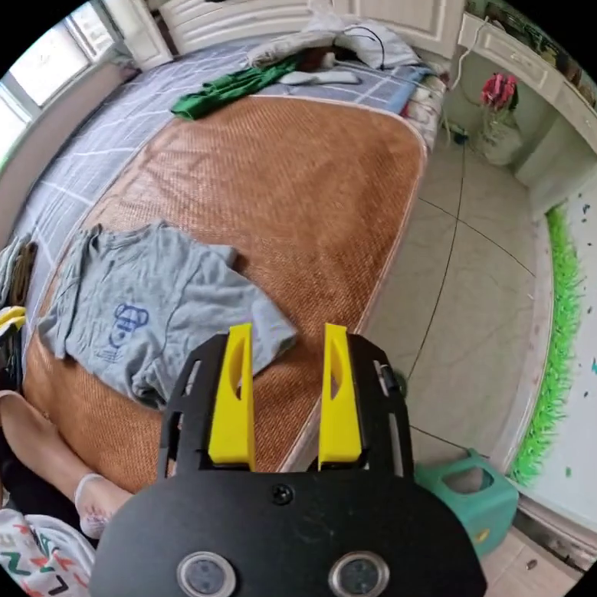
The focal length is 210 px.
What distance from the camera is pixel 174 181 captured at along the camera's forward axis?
1.301ft

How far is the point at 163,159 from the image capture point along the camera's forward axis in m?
0.433

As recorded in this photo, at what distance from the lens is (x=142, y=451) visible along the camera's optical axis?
0.719 ft

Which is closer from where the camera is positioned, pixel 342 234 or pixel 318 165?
pixel 342 234

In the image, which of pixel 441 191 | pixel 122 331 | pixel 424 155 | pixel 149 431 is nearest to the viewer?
pixel 149 431

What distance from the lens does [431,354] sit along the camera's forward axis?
0.759 meters

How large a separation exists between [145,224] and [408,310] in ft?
2.977

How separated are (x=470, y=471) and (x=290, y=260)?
1.145 meters

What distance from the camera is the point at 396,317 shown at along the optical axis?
821 millimetres

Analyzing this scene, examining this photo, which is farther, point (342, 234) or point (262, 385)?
point (342, 234)

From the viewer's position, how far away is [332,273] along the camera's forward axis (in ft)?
0.927

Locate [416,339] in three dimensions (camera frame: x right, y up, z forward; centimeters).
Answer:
(47.9, -15.1, 78.5)

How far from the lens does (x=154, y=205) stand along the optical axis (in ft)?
1.240

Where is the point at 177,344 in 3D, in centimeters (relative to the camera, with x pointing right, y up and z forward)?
(-16.5, -5.8, 26.1)

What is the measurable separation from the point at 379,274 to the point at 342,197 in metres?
0.139

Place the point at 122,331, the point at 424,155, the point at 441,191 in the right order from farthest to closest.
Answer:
the point at 441,191
the point at 424,155
the point at 122,331

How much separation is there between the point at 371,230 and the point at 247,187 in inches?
8.79

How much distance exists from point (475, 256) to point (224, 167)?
1.115 metres

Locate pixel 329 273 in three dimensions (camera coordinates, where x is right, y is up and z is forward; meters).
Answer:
(0.041, 0.033, 0.283)

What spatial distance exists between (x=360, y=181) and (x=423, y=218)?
2.676 feet

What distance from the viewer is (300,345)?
10.04 inches

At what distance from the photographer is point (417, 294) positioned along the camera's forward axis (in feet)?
2.748
